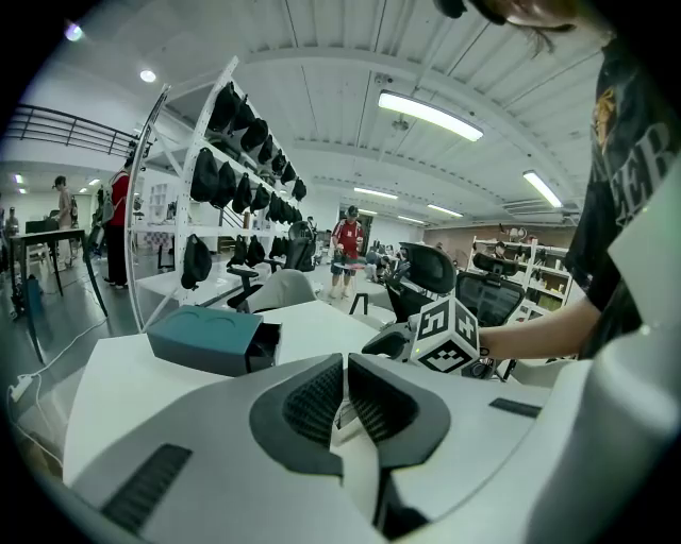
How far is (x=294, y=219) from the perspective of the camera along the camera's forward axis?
2.08 meters

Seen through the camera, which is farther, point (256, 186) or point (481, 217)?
point (481, 217)

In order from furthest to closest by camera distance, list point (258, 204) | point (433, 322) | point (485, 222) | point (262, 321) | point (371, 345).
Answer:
point (485, 222)
point (258, 204)
point (262, 321)
point (371, 345)
point (433, 322)

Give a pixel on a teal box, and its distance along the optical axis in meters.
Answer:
(209, 338), 0.260 meters

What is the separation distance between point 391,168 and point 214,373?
13.490ft

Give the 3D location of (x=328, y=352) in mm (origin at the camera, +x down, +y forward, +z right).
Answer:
(210, 409, -41)

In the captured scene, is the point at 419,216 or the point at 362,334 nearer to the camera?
the point at 362,334

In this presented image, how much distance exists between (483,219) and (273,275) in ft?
18.05

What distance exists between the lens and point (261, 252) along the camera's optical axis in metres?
1.27

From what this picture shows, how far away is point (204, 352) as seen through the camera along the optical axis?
233 mm

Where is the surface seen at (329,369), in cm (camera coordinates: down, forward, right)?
(5.6, 8.6, -0.8)

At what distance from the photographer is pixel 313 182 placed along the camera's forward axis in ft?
14.36

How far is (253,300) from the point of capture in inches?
36.97

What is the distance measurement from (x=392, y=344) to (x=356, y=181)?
15.733 ft

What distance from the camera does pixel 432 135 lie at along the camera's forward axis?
1.80m

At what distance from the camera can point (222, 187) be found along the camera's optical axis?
678 millimetres

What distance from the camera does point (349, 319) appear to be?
24.48 inches

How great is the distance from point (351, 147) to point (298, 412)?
3611mm
